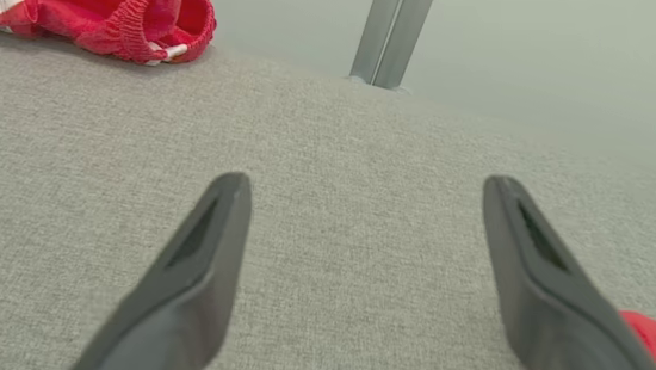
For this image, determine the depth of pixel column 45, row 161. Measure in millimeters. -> around 284mm
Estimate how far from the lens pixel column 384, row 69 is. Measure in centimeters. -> around 78.9cm
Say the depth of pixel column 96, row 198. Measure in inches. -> around 10.7in
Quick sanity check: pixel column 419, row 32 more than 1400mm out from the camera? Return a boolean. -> false
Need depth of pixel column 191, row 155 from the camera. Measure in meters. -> around 0.316m
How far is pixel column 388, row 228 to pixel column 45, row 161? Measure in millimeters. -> around 173mm
